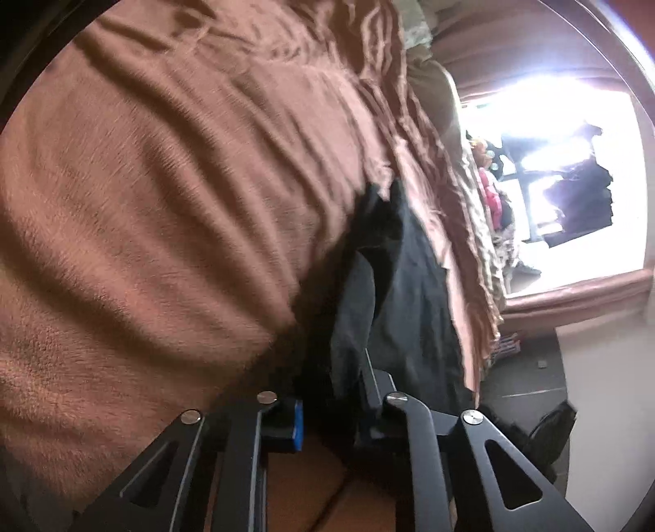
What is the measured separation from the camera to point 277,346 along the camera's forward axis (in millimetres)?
141

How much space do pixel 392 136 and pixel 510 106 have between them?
174.0cm

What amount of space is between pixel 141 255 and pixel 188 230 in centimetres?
3.0

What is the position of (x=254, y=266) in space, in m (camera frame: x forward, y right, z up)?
(0.138, -0.042, 0.008)

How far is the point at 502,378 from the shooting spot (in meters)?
1.533

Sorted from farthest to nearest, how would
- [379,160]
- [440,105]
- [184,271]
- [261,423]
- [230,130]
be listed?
[440,105] → [379,160] → [230,130] → [184,271] → [261,423]

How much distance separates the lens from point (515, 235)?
1.536 metres

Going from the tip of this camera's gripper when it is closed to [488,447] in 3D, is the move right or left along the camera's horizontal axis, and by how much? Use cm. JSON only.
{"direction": "right", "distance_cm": 4.7}

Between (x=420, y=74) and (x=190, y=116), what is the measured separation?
0.960 metres

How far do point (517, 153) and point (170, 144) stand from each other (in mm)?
2246

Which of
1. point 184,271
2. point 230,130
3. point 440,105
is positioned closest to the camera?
point 184,271

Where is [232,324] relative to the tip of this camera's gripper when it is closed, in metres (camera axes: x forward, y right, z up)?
(-0.012, -0.048, 0.013)

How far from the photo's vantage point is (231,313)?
0.391ft

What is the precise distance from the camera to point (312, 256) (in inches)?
7.20

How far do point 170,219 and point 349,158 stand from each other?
23.3 cm

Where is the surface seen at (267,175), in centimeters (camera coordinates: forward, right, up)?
(15.6, -4.2, 7.1)

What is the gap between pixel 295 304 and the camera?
160 millimetres

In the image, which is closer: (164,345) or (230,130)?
(164,345)

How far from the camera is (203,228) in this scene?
0.113 meters

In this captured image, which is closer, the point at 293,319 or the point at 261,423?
the point at 261,423

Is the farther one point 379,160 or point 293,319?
point 379,160

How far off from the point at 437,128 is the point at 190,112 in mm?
969

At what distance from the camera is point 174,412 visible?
0.081 meters

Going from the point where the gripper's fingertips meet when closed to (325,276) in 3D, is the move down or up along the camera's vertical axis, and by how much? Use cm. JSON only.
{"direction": "up", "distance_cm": 3.8}

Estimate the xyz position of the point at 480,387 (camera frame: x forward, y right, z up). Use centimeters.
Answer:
(160.1, 120.4, -85.1)

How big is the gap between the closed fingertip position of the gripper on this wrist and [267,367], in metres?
0.037

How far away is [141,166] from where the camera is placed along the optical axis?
0.085m
